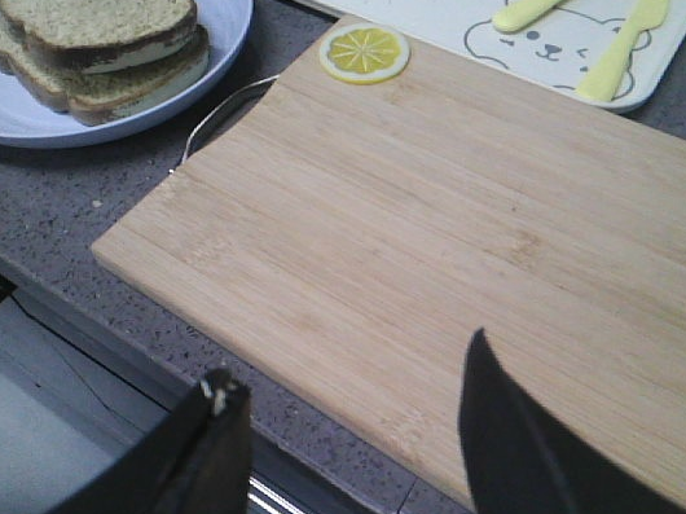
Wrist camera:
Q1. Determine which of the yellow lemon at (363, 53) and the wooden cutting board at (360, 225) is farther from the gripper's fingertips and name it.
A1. the yellow lemon

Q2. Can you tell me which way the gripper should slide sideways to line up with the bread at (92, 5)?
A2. left

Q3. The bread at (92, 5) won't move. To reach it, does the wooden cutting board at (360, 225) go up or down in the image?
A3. up

